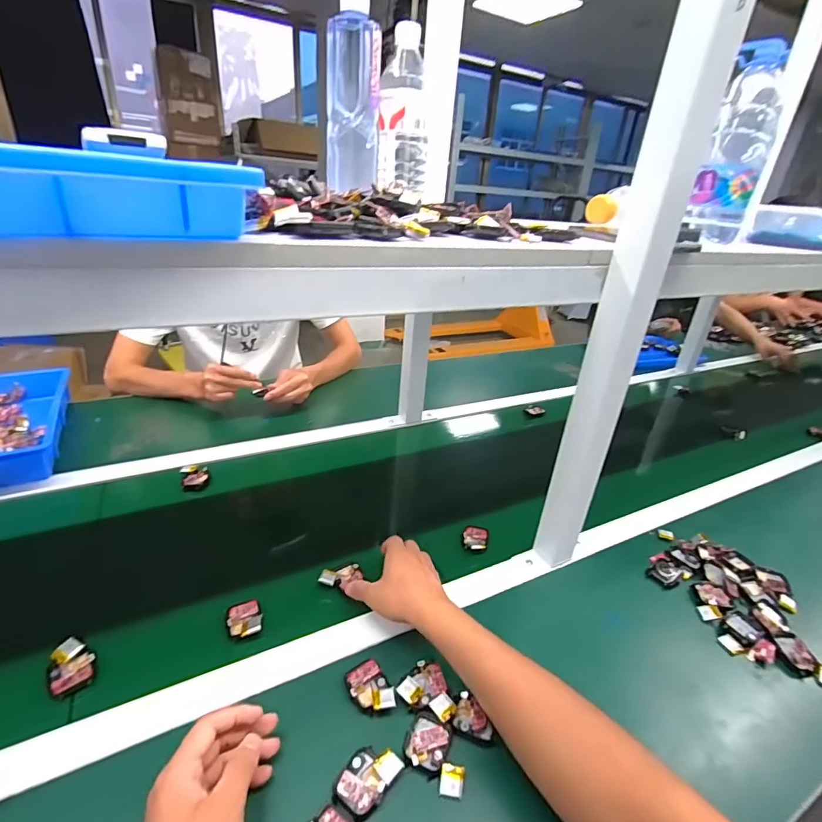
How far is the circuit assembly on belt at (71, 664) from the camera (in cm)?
44.4
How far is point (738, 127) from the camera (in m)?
0.591
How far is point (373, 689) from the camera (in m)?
0.440
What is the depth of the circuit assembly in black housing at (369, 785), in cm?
38.0
